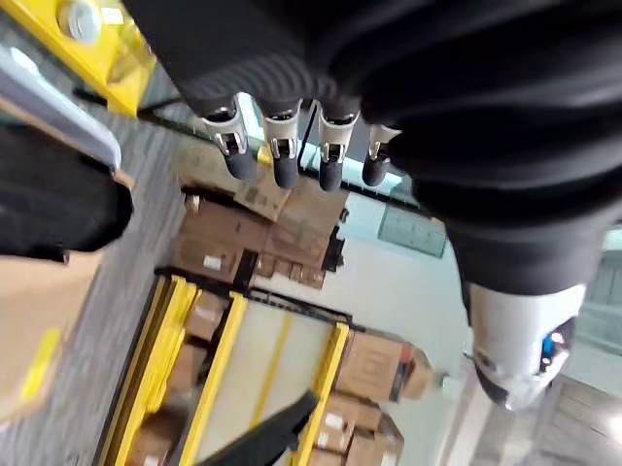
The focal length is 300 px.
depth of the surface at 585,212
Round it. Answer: Around 7 cm.
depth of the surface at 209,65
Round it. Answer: Around 7 cm.
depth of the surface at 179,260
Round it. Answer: Around 196 cm.
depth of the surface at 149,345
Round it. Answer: Around 191 cm.
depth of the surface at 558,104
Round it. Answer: Around 5 cm.
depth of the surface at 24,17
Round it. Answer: Around 55 cm.
